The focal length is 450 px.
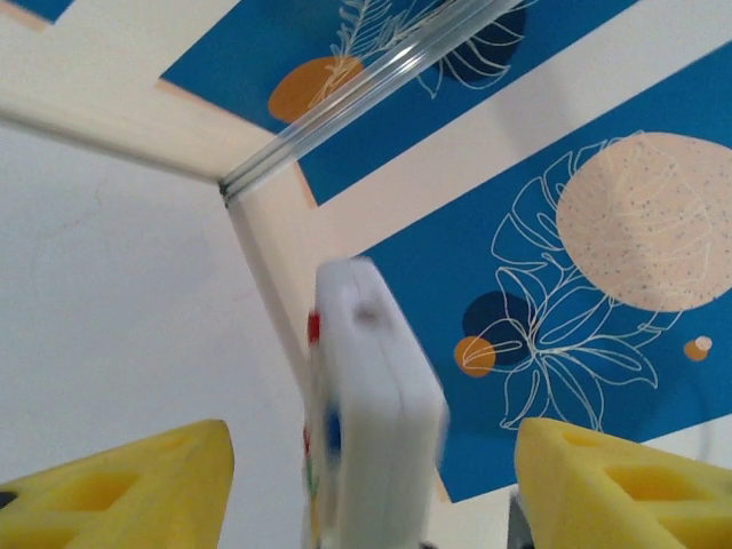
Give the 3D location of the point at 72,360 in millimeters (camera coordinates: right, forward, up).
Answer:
(-282, 427, -83)

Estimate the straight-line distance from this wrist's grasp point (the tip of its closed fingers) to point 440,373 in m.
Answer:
0.623

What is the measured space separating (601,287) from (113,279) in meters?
0.617

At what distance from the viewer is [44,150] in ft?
1.676

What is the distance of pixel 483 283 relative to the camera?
67.3cm

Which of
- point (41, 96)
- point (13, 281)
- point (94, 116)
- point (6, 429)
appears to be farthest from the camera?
point (94, 116)

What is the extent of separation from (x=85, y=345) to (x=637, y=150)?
70.1cm

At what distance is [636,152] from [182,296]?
632mm

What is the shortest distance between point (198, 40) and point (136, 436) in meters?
0.444

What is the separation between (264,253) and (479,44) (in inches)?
19.54

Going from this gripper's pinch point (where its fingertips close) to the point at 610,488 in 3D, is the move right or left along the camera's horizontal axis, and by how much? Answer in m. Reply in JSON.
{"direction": "right", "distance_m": 0.033}

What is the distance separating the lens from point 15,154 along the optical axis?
477mm

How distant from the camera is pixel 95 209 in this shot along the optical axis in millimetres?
534

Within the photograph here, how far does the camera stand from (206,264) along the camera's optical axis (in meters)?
0.658

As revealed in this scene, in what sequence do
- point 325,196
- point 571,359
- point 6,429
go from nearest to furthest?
1. point 6,429
2. point 571,359
3. point 325,196

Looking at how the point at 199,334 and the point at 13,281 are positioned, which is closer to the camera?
the point at 13,281

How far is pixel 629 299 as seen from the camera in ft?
1.957

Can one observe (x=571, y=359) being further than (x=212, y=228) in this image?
No

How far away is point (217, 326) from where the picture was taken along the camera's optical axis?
61.9 cm

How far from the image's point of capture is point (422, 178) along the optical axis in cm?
71.2

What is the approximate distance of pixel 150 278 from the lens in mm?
556

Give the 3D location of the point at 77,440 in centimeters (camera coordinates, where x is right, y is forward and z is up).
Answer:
(-25.8, 39.7, -14.9)

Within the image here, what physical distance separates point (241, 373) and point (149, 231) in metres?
0.226

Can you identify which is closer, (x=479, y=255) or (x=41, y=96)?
(x=41, y=96)

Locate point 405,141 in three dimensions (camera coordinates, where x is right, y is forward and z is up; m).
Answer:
(0.062, 0.724, 0.213)

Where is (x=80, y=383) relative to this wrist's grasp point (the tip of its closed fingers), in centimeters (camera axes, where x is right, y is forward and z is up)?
(-27.3, 33.0, -7.0)

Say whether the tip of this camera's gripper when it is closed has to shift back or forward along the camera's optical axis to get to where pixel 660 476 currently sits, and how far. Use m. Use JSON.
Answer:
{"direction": "back", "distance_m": 0.024}
